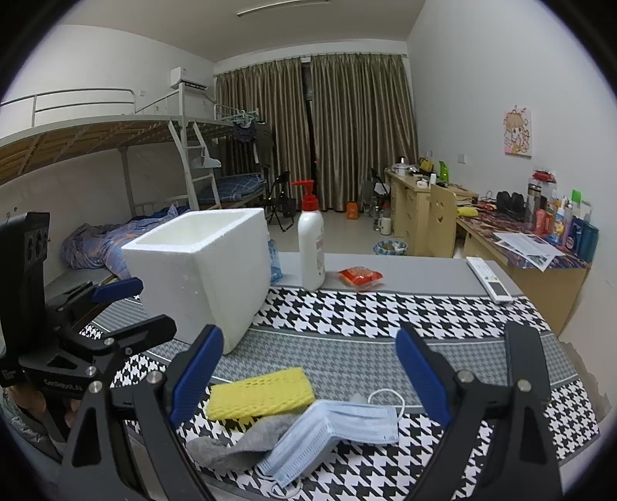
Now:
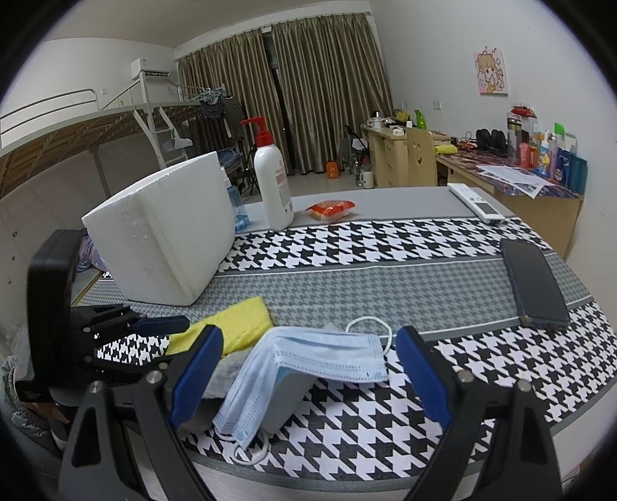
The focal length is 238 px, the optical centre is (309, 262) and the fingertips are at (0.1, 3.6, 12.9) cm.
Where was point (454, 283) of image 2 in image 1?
[459, 363]
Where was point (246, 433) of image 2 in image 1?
[287, 476]
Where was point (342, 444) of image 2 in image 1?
[359, 486]
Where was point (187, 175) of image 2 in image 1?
[238, 235]
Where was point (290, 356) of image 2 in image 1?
[336, 427]
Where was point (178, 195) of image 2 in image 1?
[228, 253]
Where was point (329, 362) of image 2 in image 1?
[359, 429]
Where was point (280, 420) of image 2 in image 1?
[313, 467]
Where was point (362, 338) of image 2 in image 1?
[383, 410]
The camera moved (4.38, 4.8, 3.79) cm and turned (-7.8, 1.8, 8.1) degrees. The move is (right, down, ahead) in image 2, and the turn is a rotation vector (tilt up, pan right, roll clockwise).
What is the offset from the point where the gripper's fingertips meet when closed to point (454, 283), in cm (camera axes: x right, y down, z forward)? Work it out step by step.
In image 1: (459, 363)
Lens distortion: too large to triangulate
Estimated depth ≈ 23.3 cm
Right of the camera ≈ 16.5 cm
Down from the camera ≈ 2.3 cm
Offset = (right, down, depth) - fingertips = (16.5, 2.3, 23.3) - (0.1, 3.6, 12.9) = (16.4, -1.3, 10.4) cm
If I closed now, would that point be between the fingertips? no
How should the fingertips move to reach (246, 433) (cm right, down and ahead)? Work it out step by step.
In image 1: (287, 476)
Lens distortion: too large to triangulate
Estimated depth ≈ 12.6 cm
Right of the camera ≈ -4.3 cm
Down from the camera ≈ 11.6 cm
Offset = (right, down, depth) - fingertips = (-4.3, 11.6, 12.6) - (0.1, 3.6, 12.9) = (-4.4, 8.0, -0.3) cm
If I closed now, would that point be between the fingertips? no
